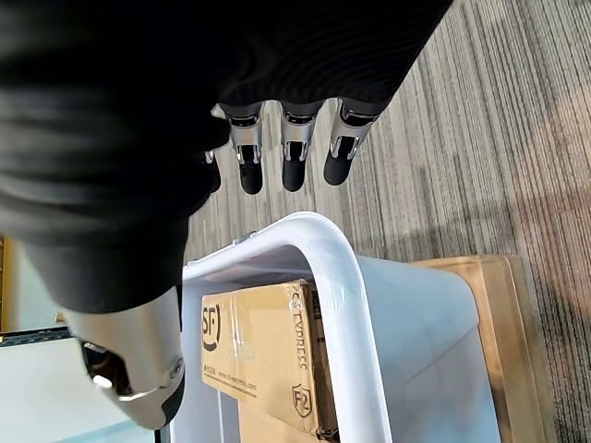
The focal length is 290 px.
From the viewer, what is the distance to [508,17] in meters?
0.457

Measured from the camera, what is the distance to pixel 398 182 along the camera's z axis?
0.597 m

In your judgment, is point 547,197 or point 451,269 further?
point 547,197

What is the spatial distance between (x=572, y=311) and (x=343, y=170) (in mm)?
455

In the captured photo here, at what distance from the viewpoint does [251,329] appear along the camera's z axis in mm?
316

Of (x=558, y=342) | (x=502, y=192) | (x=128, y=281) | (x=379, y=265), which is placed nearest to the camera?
(x=128, y=281)

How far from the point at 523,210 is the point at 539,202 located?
0.074 ft

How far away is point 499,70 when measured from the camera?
1.533ft

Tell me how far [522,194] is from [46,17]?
56.7 cm

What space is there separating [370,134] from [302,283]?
20.29 inches

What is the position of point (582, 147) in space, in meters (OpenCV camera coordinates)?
(0.411, -0.121, 0.393)

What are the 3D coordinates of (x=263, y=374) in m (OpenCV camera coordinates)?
(-0.018, 0.138, 0.291)

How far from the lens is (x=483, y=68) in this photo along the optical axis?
0.485 meters

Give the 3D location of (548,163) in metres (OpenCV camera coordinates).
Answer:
(0.386, -0.104, 0.420)

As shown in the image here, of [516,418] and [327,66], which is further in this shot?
[516,418]

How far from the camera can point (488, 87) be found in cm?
47.8

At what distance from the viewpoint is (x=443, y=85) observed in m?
0.532

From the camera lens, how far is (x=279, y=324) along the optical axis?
0.894 ft

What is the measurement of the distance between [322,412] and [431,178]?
1.549 feet

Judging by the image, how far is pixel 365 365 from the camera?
160 mm

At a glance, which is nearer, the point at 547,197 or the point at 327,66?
the point at 327,66

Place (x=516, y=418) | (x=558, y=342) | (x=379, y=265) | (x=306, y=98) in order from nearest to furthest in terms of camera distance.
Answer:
(x=306, y=98) < (x=379, y=265) < (x=516, y=418) < (x=558, y=342)

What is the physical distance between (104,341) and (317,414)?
0.681ft
